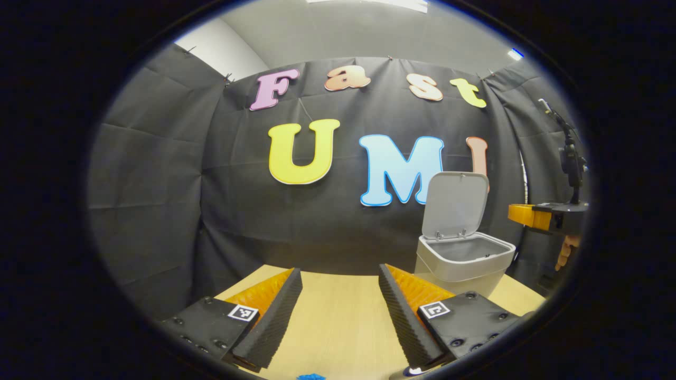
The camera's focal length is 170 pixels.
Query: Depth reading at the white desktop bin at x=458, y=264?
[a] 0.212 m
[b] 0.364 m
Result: a
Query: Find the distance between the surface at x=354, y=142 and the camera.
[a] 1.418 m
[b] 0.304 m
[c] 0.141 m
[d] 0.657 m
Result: d
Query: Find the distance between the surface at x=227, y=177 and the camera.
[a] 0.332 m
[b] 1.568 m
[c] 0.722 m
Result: c
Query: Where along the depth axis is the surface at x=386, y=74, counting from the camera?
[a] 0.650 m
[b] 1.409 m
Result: a
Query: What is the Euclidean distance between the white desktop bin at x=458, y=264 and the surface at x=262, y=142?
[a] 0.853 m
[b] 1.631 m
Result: a
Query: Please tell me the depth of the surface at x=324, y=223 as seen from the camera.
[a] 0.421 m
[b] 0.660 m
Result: b
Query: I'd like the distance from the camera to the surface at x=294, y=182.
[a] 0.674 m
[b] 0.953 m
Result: a
